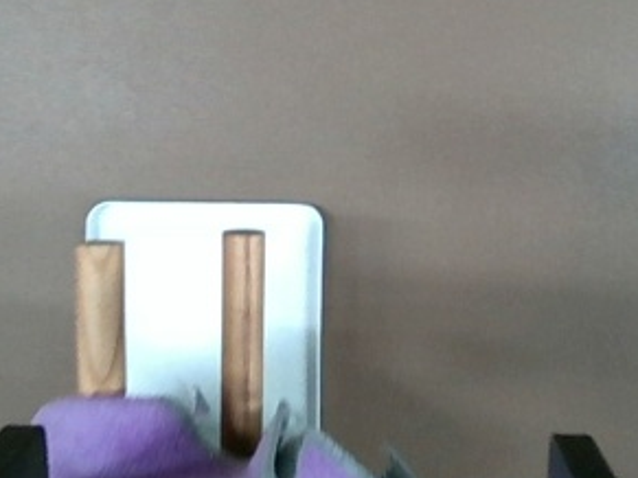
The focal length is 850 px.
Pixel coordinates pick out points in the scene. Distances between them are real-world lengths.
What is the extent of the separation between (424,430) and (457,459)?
0.069 ft

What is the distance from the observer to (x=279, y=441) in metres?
0.258

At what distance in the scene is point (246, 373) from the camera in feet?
0.974

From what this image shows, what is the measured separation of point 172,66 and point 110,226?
0.078m

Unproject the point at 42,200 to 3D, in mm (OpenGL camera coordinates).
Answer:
(-126, 18, -393)

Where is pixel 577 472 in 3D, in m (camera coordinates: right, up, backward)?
(0.041, -0.037, -0.136)

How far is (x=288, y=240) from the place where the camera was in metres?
0.388

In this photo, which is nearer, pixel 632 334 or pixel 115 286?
pixel 115 286

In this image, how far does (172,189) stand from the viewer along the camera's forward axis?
1.287 ft

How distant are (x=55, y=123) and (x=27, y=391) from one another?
12.5 centimetres

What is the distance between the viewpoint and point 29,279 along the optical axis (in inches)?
15.68

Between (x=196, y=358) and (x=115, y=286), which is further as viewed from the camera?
(x=196, y=358)

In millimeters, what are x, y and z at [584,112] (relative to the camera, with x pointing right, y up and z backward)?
(123, 59, -387)

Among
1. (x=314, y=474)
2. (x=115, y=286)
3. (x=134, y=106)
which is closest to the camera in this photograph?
(x=115, y=286)

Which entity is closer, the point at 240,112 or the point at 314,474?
the point at 314,474

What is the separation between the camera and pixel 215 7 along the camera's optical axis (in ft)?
1.249

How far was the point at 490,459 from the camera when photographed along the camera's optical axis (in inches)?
16.14

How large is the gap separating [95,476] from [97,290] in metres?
0.054

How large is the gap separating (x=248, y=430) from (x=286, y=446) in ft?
0.140

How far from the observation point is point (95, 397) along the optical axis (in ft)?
0.875

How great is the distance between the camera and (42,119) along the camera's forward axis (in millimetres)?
388

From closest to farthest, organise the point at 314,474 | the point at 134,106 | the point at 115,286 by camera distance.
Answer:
the point at 115,286 → the point at 314,474 → the point at 134,106

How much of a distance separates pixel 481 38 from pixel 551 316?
0.134 meters
